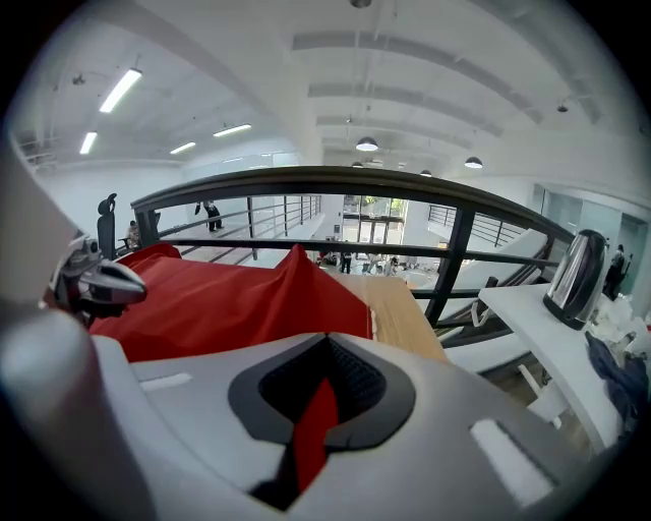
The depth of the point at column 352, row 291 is 0.309m.
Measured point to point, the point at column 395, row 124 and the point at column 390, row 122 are 0.174m apart.
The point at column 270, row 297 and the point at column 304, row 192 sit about 0.309m from each other.
